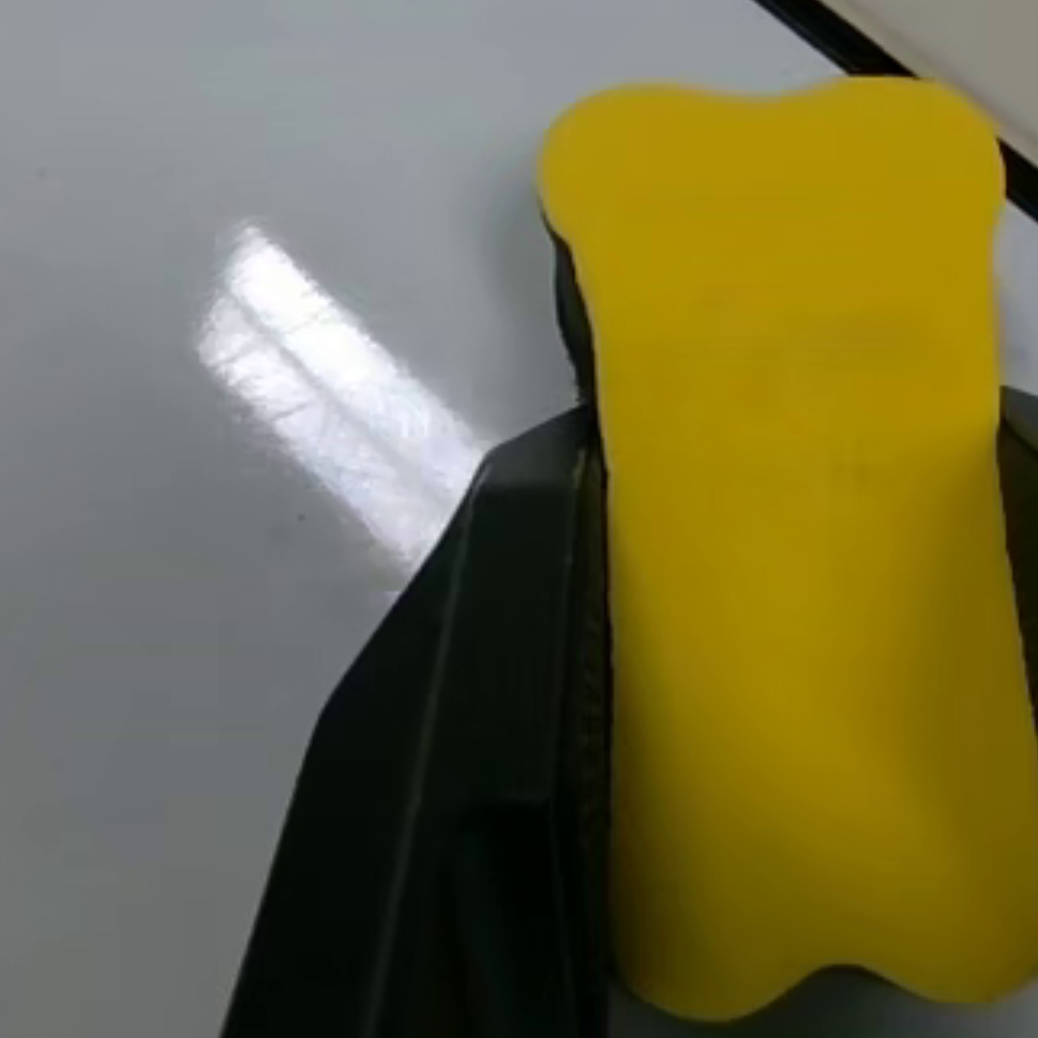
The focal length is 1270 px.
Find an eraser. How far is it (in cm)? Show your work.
Location: (801, 531)
Edges: (763, 97), (830, 965)
Span in pixels = √((830 − 763)² + (965 − 97)²) = 871 px
Real span ≈ 6.2 cm
Depth = focal length × real span / span in pixels = 1270 × 6.2 / 871 = 9.0 cm
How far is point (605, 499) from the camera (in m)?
0.089
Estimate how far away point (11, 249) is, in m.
0.131
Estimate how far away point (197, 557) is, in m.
0.119
